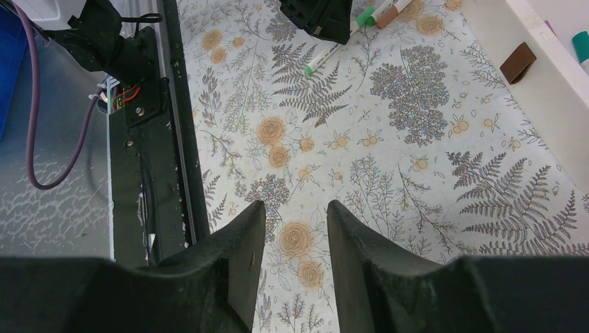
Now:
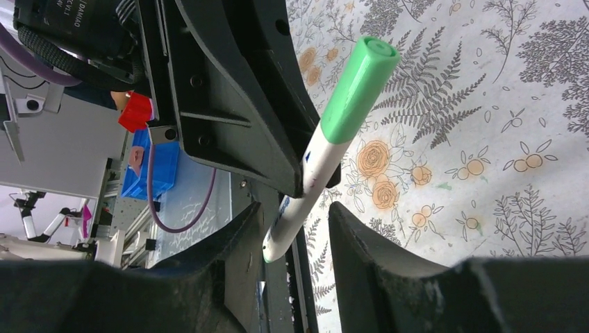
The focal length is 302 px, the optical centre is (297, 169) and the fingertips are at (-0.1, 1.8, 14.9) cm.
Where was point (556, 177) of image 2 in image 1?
[383, 150]
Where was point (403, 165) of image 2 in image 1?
[294, 137]
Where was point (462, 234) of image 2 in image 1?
[331, 182]
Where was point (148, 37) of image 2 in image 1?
out of view
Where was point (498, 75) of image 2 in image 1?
[358, 87]
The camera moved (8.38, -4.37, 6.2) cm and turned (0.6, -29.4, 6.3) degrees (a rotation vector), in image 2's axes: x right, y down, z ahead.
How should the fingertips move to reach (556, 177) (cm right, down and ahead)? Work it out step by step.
Match in image 1: (383, 150)
Lens distortion: small
Without the rotation = (383, 150) rotated by (-0.6, 29.4, -6.3) degrees = (597, 123)
Disparity in y = 123 - 177 = -54 px
Pixels from centre = 123 - 169 = -46 px
Depth = (focal length * move down - pixels from centre * move ahead) / disparity = (302 * (-4.37) - (-46) * 6.2) / (-54) = (-1319.74 - (-285.2)) / (-54) = -1034.54 / (-54) = 19.2 cm
Right of the camera: about 16.8 cm
Down from the camera: about 0.5 cm
From the fingertips = (right, down, depth) - fingertips = (16.8, 0.5, 19.2) - (-0.1, 1.8, 14.9) = (16.9, -1.3, 4.3) cm
Would the fingertips close on that exact spot? no
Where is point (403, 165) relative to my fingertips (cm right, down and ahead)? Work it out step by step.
Match in image 1: (294, 137)
Lens distortion: small
Without the rotation = (294, 137) rotated by (-0.6, 29.4, -6.3) degrees = (459, 127)
Disparity in x = 459 - 403 = 56 px
Pixels from centre = 459 - 297 = 162 px
Depth = (focal length * move right - pixels from centre * move ahead) / disparity = (302 * 8.38 - 162 * 6.2) / 56 = (2530.76 - 1004.4) / 56 = 1526.36 / 56 = 27.3 cm
Right of the camera = (x - centre x) * depth / focal length = (403 - 297) * 27.3 / 302 = 9.6 cm
Down from the camera = (y - centre y) * depth / focal length = (165 - 169) * 27.3 / 302 = -0.4 cm
From the fingertips = (right, down, depth) - fingertips = (9.6, -0.4, 27.3) - (-0.1, 1.8, 14.9) = (9.7, -2.2, 12.4) cm
Would the fingertips close on that exact spot? no
